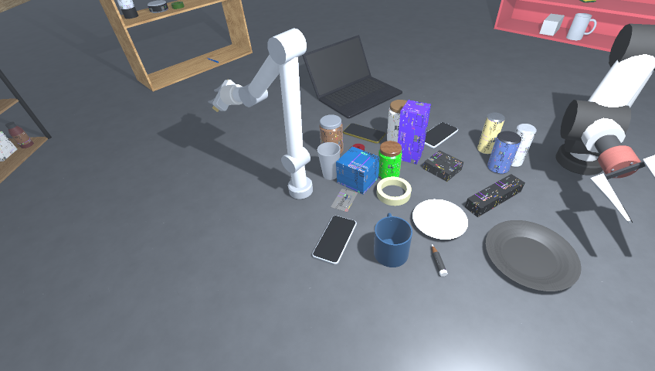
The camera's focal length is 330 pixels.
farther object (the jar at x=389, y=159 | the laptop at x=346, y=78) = The laptop
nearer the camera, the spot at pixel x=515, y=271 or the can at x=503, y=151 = The spot at pixel x=515, y=271
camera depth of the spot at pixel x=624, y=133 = 0.775 m
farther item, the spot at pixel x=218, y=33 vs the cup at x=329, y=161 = The spot at pixel x=218, y=33
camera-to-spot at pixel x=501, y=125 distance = 1.046 m
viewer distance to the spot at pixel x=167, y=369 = 0.684 m
